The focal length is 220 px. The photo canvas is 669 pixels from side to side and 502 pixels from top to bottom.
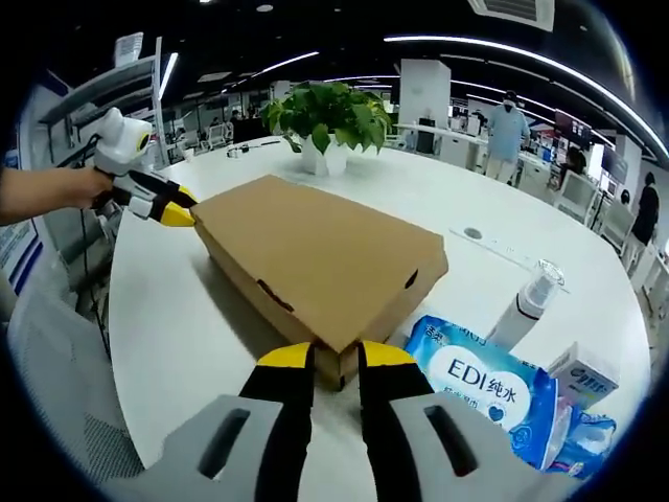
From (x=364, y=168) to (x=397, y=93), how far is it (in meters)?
5.662

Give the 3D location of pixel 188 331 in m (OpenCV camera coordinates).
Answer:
(-0.174, 0.100, 0.206)

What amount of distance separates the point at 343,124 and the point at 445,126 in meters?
5.259

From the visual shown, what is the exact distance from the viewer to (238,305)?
0.790 feet

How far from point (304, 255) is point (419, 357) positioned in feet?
0.405

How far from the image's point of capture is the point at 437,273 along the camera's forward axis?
0.627 feet

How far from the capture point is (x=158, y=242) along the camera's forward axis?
1.179 feet

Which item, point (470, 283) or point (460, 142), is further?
point (460, 142)

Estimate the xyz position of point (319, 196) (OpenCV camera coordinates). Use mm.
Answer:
(-20, -62, 265)

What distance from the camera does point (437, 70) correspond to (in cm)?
348.2

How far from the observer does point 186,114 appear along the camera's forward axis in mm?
4377

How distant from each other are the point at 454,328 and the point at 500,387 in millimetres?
74

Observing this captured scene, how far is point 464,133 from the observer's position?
379.8cm

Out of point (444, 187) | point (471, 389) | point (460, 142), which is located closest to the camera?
point (471, 389)

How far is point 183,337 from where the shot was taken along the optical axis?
0.197 m

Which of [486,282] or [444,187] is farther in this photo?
[444,187]

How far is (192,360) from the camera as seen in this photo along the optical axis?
17.6cm

